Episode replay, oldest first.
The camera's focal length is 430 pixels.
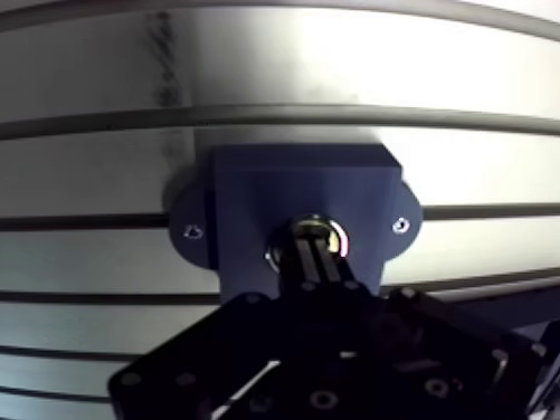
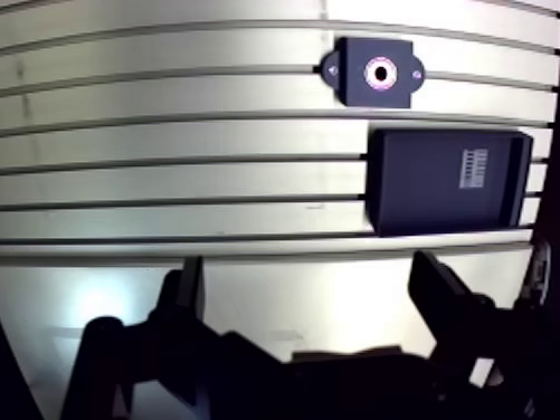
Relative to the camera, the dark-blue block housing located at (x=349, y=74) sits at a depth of 42.5 cm.
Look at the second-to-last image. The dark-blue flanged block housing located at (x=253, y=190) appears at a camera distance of 16.4 cm.
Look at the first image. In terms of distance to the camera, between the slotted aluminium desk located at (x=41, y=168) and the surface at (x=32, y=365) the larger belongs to the surface at (x=32, y=365).
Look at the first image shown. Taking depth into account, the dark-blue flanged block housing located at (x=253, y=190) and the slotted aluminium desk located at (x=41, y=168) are 9.8 cm apart.
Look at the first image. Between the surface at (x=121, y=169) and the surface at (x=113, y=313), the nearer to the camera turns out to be the surface at (x=121, y=169).
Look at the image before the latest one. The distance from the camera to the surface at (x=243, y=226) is 17.2 cm.
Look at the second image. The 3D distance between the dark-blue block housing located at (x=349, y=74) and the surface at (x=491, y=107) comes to 19.9 cm.
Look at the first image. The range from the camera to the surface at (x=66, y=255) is 19.9 cm.
